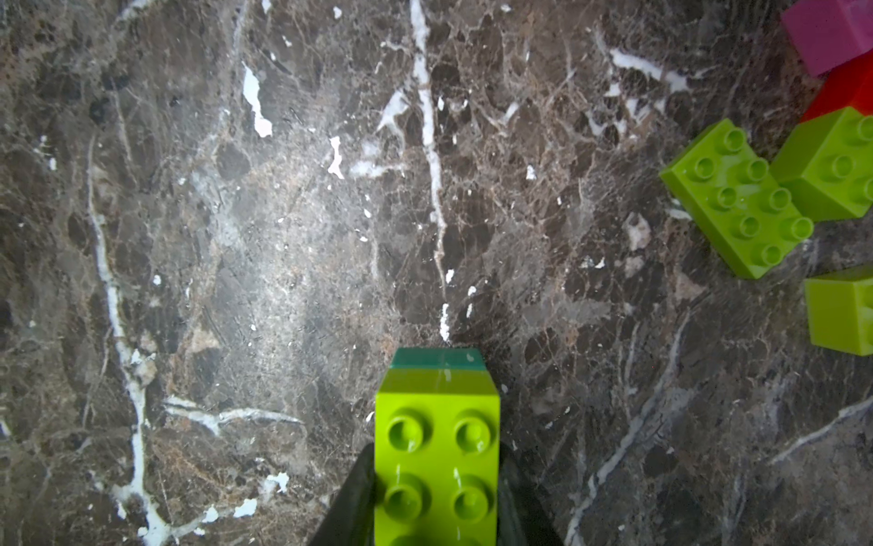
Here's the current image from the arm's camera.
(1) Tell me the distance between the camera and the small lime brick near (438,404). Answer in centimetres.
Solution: 8
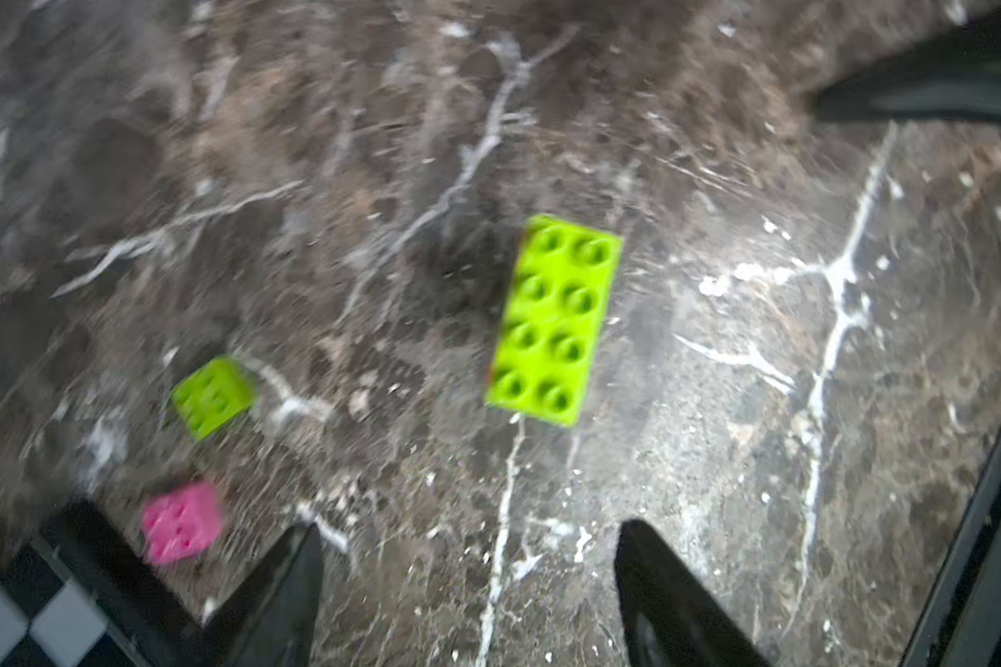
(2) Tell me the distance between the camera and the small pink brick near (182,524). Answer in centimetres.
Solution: 28
